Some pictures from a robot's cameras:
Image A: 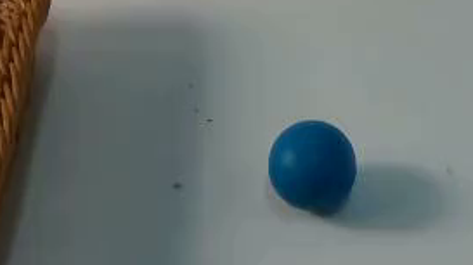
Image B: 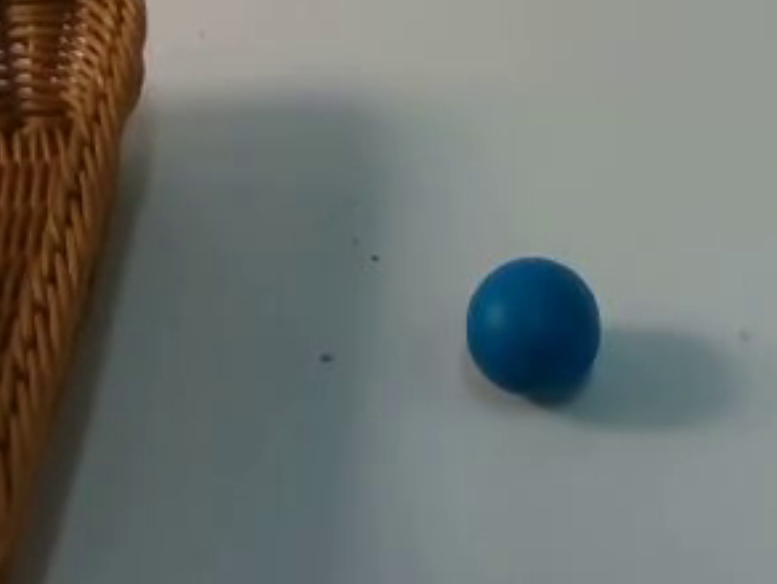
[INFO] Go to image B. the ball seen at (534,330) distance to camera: 18 in
